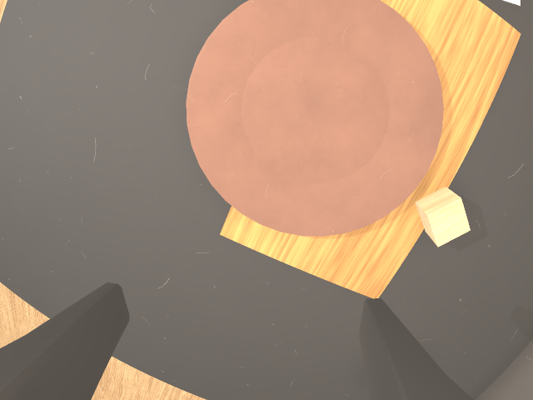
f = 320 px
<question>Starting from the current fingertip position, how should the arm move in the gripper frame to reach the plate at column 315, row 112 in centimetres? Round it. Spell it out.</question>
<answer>Three centimetres right, four centimetres up and twenty-six centimetres forward</answer>
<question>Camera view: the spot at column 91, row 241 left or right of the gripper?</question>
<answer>Left</answer>
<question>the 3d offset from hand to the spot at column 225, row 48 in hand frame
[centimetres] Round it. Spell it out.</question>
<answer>Six centimetres left, ten centimetres up and twenty-five centimetres forward</answer>
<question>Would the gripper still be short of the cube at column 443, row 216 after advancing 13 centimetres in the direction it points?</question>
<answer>Yes</answer>
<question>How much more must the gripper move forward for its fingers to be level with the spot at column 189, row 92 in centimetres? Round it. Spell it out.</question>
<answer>Twenty-five centimetres</answer>
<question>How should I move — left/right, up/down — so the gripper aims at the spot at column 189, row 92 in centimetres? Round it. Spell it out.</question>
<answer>Nine centimetres left and six centimetres up</answer>
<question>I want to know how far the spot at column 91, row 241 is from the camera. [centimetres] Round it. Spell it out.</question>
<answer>Thirty-eight centimetres</answer>
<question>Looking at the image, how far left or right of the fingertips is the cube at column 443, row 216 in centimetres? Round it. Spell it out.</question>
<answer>Seventeen centimetres right</answer>
